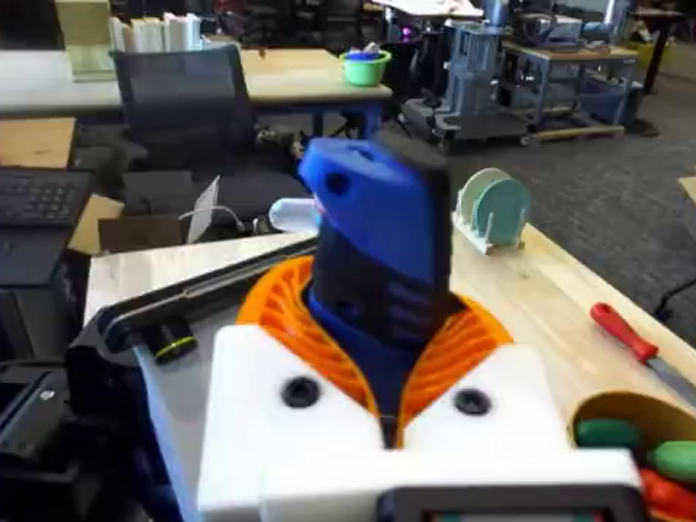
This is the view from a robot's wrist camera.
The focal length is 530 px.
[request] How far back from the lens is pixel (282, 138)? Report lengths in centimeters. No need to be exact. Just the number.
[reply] 239
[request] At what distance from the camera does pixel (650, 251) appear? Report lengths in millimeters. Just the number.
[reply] 2868
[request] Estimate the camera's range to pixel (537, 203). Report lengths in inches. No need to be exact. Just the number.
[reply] 131
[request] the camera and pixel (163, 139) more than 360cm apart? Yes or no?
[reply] No.
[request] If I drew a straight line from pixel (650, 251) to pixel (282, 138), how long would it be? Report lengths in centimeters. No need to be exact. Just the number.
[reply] 210
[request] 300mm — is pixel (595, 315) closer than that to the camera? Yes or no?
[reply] No.
